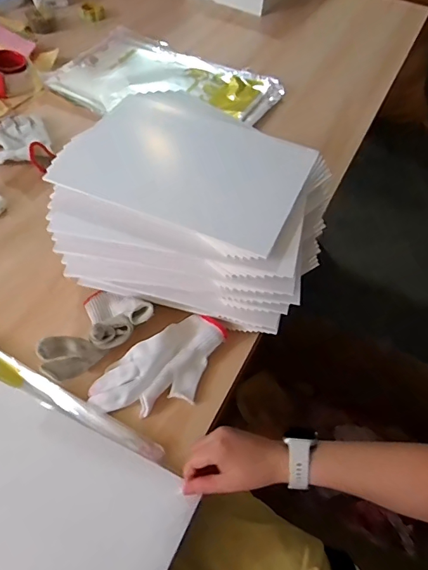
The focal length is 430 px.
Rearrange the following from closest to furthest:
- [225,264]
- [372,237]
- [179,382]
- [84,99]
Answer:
[225,264] < [179,382] < [84,99] < [372,237]

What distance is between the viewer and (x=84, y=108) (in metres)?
0.888

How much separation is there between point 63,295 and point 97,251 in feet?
0.513

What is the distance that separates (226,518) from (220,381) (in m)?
0.170

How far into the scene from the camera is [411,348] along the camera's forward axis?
4.871 feet

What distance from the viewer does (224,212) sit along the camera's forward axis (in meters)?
0.684

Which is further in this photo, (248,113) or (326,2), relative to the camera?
(326,2)

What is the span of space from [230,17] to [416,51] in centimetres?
129.9

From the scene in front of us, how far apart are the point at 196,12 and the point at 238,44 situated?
0.824ft

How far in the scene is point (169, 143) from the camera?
0.632 metres

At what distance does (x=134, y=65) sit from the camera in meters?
1.030

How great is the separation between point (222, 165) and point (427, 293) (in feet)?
4.614

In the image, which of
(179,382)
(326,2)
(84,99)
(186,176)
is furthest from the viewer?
(326,2)

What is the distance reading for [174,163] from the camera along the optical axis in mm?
647

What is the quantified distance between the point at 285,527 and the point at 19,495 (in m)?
0.326

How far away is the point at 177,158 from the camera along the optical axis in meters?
0.644

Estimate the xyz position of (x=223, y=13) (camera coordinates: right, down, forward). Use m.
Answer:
(0.026, -0.756, 1.229)

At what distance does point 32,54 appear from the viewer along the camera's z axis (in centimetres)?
99.1

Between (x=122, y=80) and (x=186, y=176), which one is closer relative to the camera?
(x=186, y=176)

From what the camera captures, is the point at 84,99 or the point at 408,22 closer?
the point at 84,99

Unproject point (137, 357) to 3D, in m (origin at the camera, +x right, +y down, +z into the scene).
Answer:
(-0.097, 0.093, 0.549)

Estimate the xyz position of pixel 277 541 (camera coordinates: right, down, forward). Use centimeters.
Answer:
(7.8, 31.5, 52.4)

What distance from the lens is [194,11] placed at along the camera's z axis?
4.115 feet
